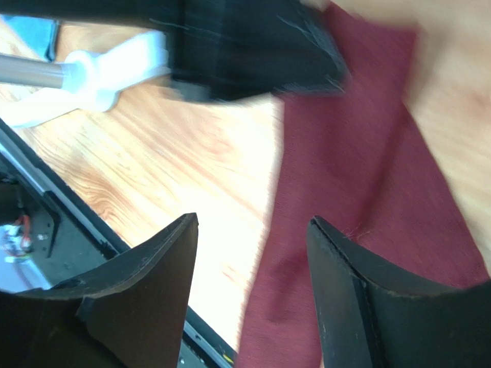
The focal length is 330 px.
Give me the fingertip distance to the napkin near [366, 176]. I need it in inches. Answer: 4 inches
